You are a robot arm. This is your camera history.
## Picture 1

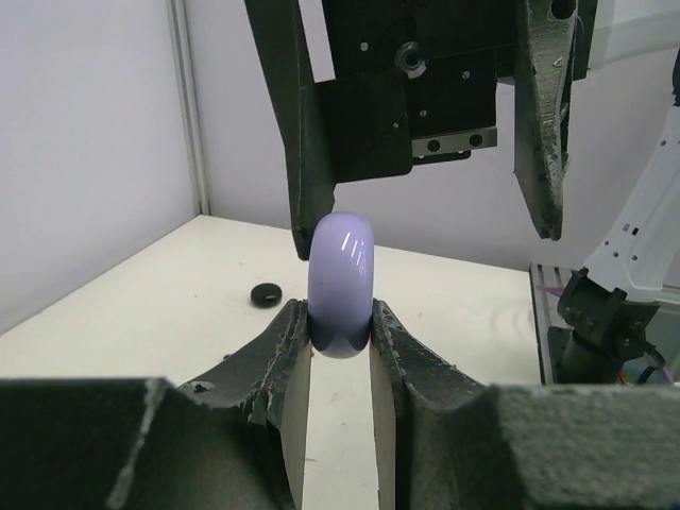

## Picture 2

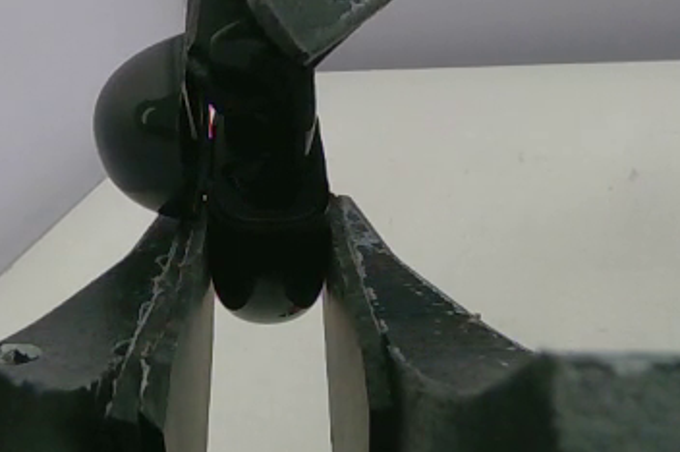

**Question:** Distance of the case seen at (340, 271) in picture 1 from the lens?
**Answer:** 12.2 cm

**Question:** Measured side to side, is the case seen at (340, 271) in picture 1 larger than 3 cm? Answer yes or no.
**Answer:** no

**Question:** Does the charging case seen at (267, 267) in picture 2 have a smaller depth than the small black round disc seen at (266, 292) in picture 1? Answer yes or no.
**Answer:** yes

